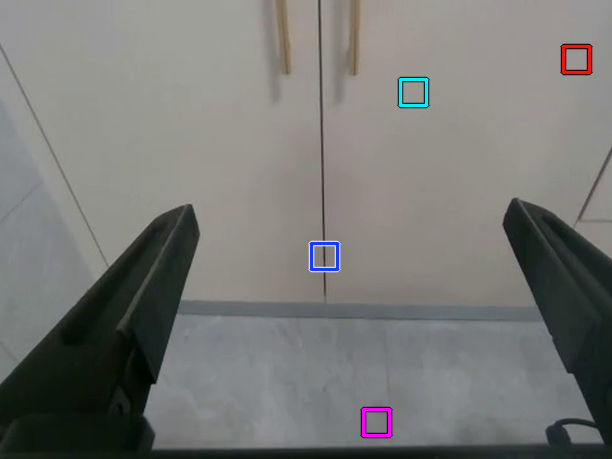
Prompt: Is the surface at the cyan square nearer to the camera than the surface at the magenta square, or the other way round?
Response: The surface at the cyan square

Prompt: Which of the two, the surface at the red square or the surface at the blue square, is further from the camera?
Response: The surface at the blue square

